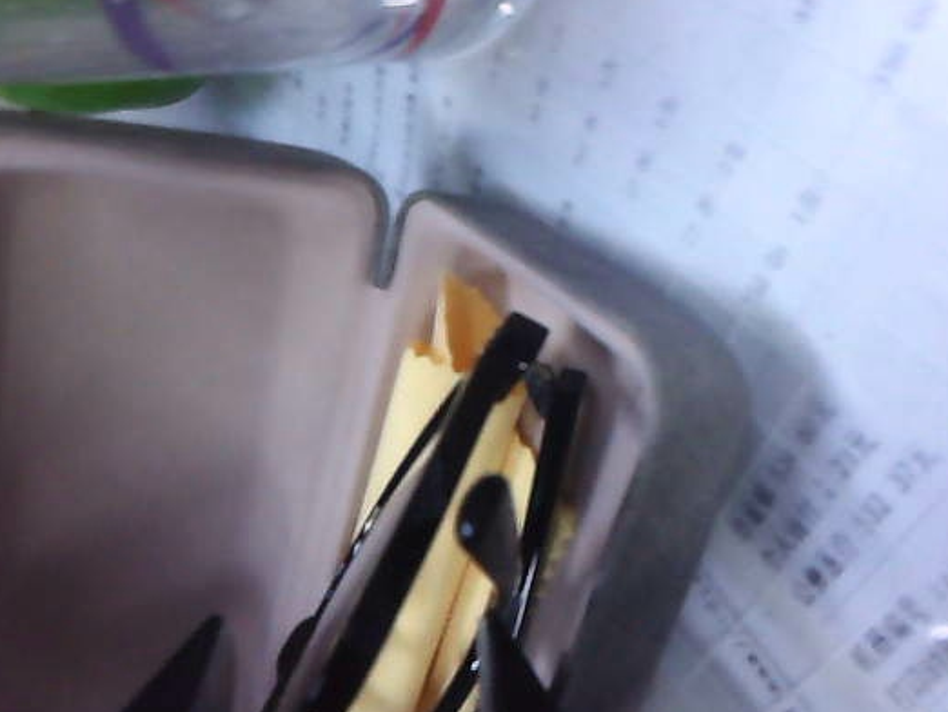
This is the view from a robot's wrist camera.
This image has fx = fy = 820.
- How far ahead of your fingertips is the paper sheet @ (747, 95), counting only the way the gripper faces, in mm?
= 30
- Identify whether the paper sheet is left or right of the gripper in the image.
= right
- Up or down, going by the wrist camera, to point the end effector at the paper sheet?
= up
